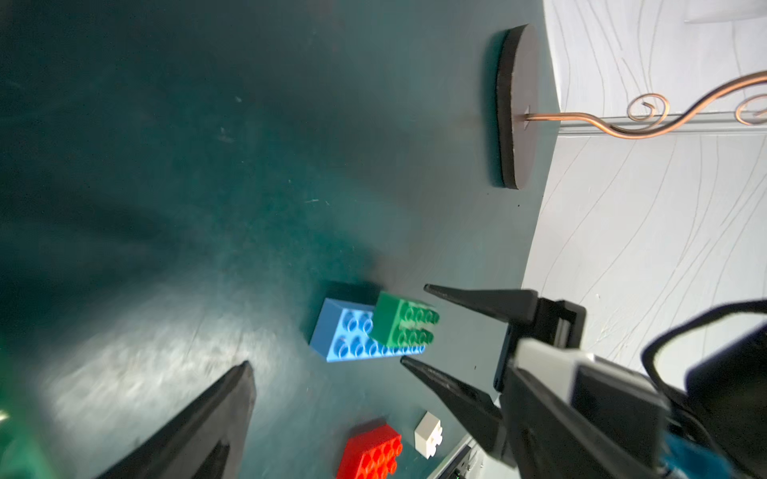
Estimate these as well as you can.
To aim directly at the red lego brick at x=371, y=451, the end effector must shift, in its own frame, down.
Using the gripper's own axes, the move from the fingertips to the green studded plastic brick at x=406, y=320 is 0.7 inches to the right, 1.9 inches down and 3.1 inches forward.
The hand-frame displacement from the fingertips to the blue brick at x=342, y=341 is 1.0 inches to the left, 1.9 inches down and 2.4 inches forward.
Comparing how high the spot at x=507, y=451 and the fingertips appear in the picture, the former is lower.
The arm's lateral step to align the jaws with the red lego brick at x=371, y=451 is 0.3 inches to the left.
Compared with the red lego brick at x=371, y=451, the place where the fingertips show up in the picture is higher.
